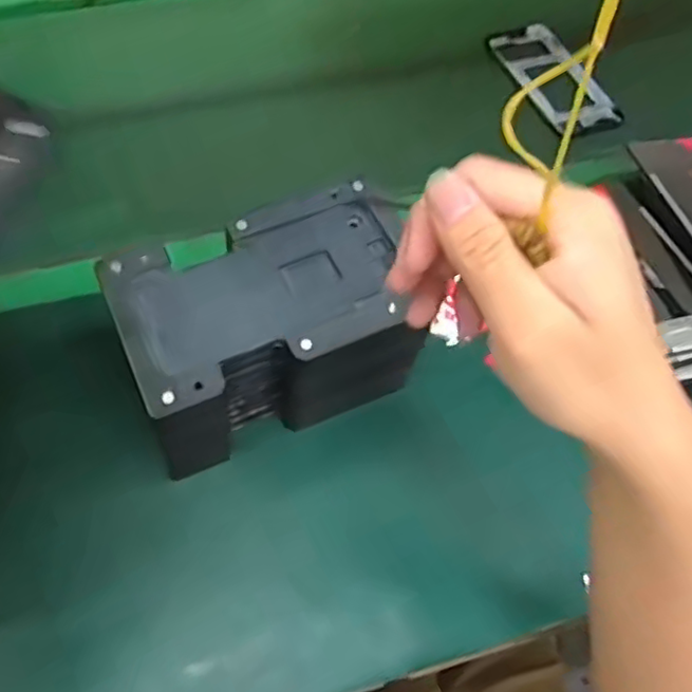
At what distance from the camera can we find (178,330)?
1.194 feet

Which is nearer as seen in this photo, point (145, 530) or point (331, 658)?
point (331, 658)

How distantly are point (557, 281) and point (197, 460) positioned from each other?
0.274 meters

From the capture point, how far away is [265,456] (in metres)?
0.466

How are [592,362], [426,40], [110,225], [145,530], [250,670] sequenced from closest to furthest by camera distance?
1. [592,362]
2. [250,670]
3. [145,530]
4. [110,225]
5. [426,40]

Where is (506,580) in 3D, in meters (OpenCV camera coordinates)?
(0.097, 0.145, 0.427)

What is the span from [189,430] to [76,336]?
0.143m

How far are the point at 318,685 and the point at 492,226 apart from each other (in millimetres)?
291

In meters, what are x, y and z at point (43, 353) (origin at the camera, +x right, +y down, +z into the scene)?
(-0.235, 0.006, 0.478)

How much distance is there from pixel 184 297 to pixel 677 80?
0.735 meters

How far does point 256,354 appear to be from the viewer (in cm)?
38.2

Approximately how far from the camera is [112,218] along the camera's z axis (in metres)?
0.540

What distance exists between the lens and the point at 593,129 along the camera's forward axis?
663 mm

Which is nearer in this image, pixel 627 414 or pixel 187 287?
pixel 627 414

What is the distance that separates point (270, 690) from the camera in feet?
1.244

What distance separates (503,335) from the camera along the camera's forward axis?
9.40 inches

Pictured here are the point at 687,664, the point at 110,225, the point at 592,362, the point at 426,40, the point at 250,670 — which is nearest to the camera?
the point at 592,362

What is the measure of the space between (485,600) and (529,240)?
0.883 ft

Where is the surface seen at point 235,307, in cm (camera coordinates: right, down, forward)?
(-6.7, -2.3, 38.0)

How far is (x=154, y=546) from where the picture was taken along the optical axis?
47.9 cm

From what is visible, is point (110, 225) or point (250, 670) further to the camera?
point (110, 225)

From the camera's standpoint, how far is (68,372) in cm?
48.5

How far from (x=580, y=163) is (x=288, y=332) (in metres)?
0.380
